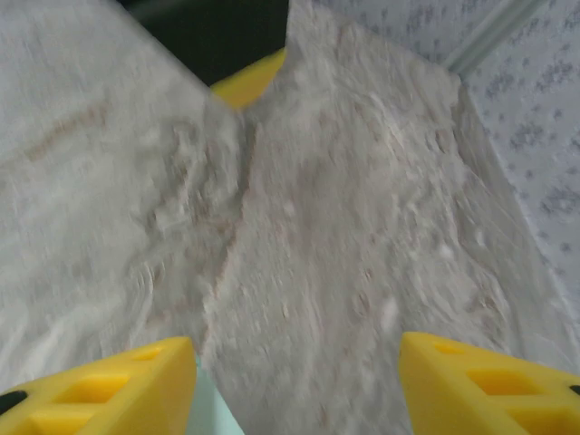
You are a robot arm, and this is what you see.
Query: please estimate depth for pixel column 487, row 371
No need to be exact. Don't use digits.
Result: seven centimetres
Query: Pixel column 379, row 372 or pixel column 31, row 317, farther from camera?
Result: pixel column 379, row 372
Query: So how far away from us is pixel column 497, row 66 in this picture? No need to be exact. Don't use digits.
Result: fifty-nine centimetres
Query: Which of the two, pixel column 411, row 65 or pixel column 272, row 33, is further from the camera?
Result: pixel column 411, row 65
